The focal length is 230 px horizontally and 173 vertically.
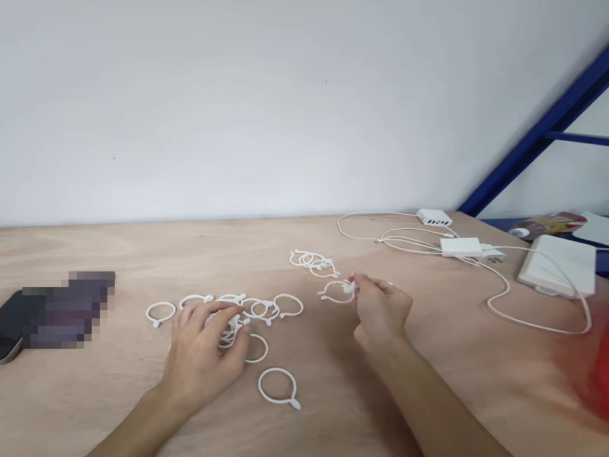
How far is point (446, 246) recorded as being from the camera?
580 millimetres

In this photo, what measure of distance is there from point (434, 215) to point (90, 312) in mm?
832

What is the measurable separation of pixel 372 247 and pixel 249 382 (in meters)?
0.419

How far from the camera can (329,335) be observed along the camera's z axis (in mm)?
337

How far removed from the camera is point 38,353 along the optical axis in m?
0.203

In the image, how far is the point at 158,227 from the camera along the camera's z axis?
53.4 centimetres

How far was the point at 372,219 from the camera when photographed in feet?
2.330

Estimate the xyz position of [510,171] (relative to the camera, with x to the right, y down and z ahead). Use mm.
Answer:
(467, -178, 761)

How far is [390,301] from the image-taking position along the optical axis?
0.310 m

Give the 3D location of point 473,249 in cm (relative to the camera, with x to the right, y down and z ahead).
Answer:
(30.6, 5.8, 56.8)

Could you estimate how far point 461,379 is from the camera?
1.069ft

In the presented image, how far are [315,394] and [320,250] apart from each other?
32.5 centimetres

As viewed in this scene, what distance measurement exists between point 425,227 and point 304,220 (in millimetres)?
289

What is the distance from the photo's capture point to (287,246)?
522mm

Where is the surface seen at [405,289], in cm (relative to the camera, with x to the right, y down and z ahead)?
(16.0, 13.8, 45.6)

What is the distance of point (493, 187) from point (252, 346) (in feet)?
2.635

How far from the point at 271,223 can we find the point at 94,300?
452 millimetres

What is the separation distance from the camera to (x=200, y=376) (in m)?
0.192
